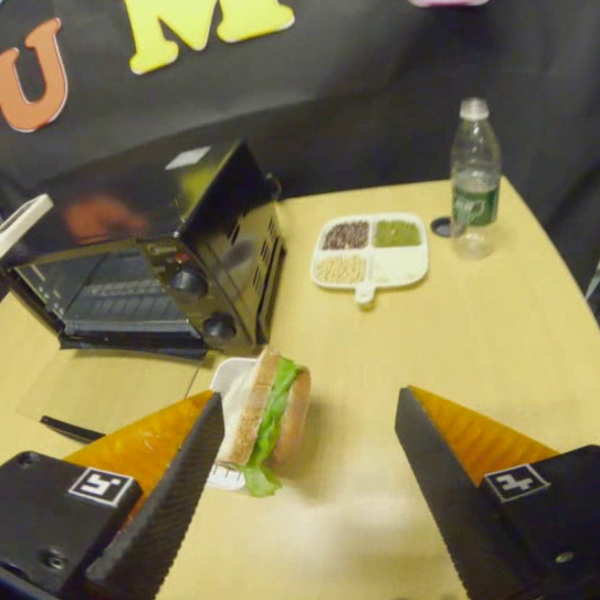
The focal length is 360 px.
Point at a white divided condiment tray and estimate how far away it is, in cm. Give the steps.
Location: (386, 267)
Endpoints: (312, 262), (428, 255)
Span in pixels = √((428 − 312)² + (262 − 255)²) = 116 px
Actual span ≈ 16.0 cm
Depth = focal length × actual span / span in pixels = 360 × 16.0 / 116 = 49.7 cm
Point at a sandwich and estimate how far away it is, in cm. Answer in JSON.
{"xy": [269, 400], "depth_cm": 22.2}
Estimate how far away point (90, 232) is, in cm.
34.2
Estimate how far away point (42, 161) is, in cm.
73.1
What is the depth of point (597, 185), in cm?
63.0
